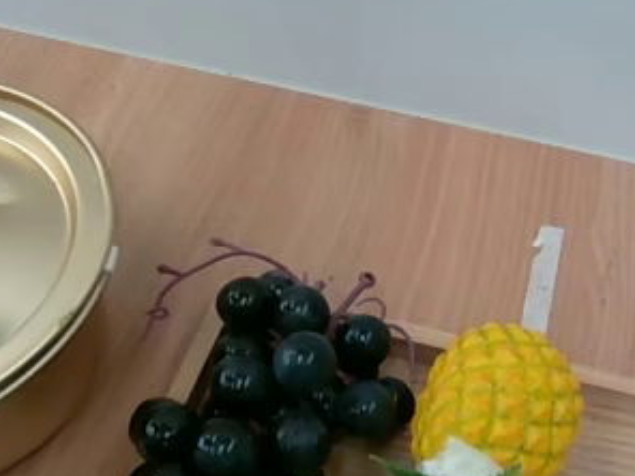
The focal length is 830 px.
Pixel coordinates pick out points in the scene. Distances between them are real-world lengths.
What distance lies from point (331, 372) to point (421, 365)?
0.069 metres

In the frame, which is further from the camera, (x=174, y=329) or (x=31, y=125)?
(x=174, y=329)

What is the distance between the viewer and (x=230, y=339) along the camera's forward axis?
307 millimetres

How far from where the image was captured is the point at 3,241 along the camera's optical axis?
0.311 m

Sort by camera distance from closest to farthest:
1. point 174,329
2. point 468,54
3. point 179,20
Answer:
point 174,329
point 468,54
point 179,20

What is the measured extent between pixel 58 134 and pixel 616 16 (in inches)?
9.47

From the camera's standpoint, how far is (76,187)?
1.060 feet

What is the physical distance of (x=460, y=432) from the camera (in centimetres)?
25.9

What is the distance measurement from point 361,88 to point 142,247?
14.3cm

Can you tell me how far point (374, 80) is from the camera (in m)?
0.446

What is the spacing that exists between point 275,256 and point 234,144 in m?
0.076

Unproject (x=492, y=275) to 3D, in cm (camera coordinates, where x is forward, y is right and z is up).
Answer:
(38.0, 8.1, -1.7)

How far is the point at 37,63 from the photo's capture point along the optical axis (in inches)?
19.17

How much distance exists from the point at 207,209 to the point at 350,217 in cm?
6.8

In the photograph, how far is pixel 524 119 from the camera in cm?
43.0

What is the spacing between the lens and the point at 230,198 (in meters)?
0.418

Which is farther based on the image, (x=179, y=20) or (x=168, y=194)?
(x=179, y=20)

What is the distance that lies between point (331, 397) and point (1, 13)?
1.064ft

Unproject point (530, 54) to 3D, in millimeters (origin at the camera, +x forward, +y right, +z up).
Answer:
(399, 103, 88)

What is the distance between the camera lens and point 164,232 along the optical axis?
0.405m

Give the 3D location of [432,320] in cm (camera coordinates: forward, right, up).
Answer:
(36.6, 5.1, -3.7)

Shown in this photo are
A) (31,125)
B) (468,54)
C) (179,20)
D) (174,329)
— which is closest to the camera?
(31,125)
